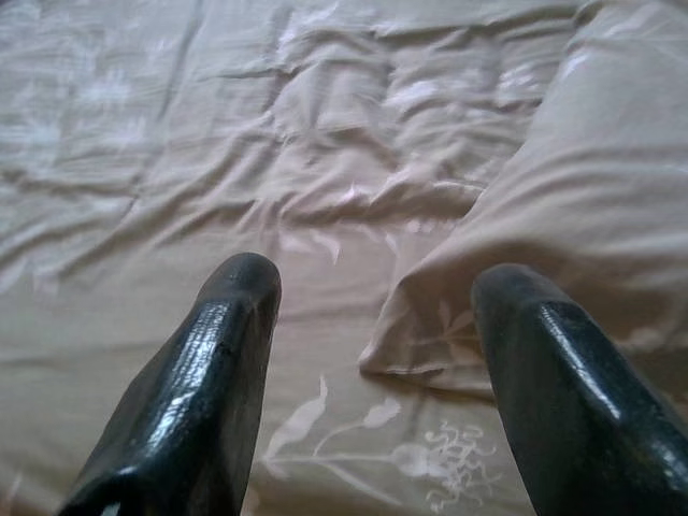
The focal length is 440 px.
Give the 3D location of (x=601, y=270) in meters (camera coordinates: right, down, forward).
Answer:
(0.164, 0.008, 0.279)

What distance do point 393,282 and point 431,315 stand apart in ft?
0.203

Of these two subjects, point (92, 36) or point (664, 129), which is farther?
point (92, 36)

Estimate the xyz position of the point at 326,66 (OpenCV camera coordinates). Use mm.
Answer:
(-33, -261, 580)

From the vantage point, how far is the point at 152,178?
49.1 centimetres

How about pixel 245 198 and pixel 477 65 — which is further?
pixel 477 65

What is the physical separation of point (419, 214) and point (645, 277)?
0.690ft

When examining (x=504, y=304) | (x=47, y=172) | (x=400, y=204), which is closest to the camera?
(x=504, y=304)

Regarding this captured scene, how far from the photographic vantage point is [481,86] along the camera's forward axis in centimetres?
54.2

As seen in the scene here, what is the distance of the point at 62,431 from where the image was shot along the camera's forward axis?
34.3cm

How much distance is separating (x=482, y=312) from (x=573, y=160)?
0.281m

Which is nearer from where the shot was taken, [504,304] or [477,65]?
[504,304]

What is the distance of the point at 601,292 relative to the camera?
11.07 inches

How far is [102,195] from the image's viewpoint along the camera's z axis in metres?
0.482

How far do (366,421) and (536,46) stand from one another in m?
0.531

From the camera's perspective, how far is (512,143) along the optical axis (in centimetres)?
48.5

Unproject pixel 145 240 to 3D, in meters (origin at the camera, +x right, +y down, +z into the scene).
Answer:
(-0.214, -0.018, 0.444)

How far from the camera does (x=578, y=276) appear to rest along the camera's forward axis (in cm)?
28.6

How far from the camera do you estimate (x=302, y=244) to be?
42.7cm

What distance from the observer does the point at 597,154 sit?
32.6 centimetres

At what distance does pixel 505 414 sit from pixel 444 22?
0.652 meters

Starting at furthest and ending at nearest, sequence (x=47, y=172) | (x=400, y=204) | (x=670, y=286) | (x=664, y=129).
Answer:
(x=47, y=172)
(x=400, y=204)
(x=664, y=129)
(x=670, y=286)

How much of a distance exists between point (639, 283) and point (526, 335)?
24.6 centimetres
